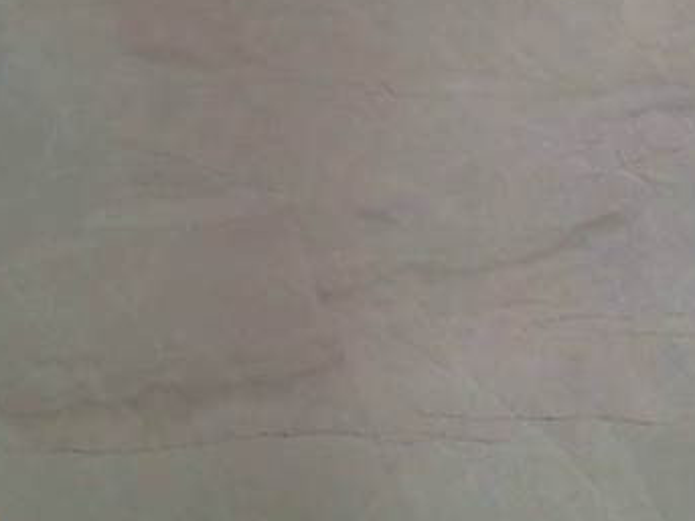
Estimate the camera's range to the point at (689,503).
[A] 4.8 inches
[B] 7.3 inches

B

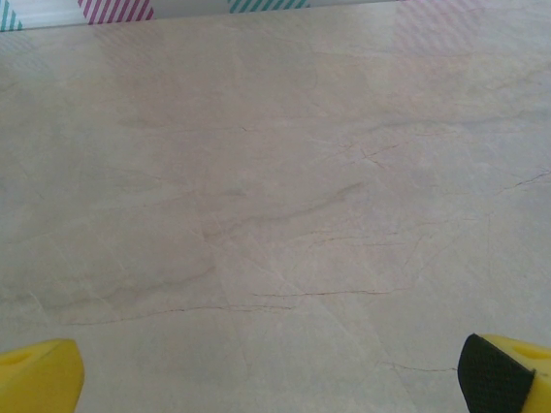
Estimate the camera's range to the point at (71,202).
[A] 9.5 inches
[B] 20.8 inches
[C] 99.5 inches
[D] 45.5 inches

A

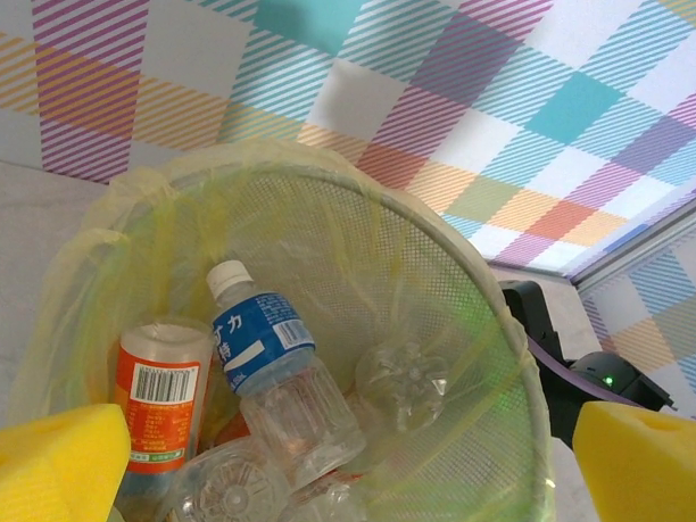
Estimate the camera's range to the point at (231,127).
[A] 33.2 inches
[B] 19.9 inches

B

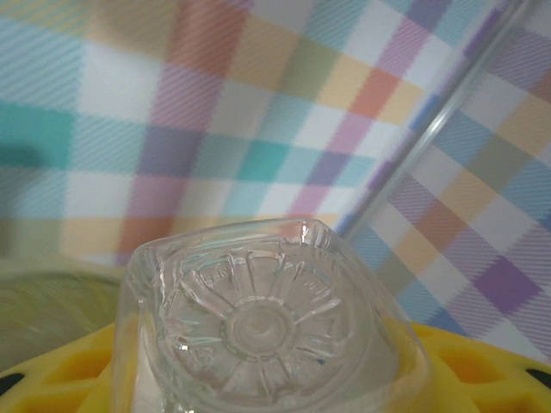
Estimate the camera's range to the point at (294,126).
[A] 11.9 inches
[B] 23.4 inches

B

